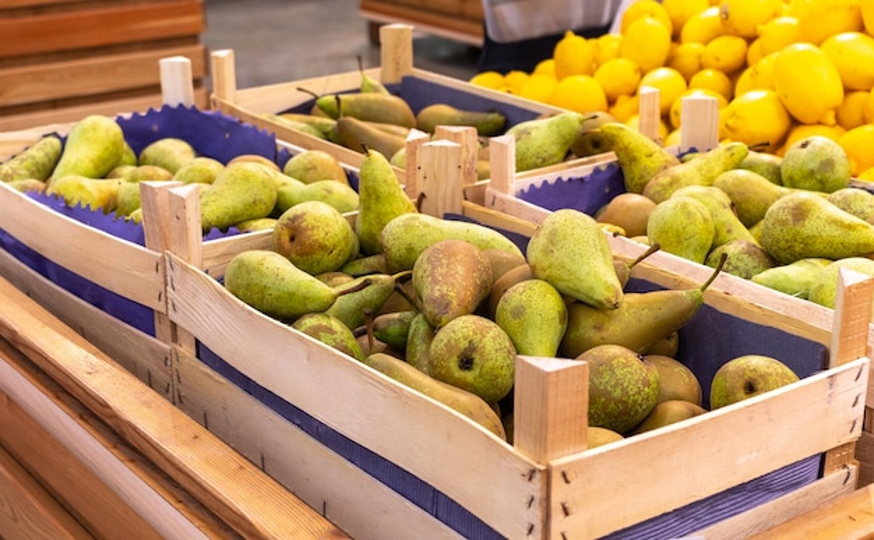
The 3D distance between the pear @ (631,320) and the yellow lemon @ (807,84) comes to 0.6m.
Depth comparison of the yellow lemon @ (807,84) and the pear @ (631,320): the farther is the yellow lemon.
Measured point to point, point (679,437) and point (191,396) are 0.5m apart.
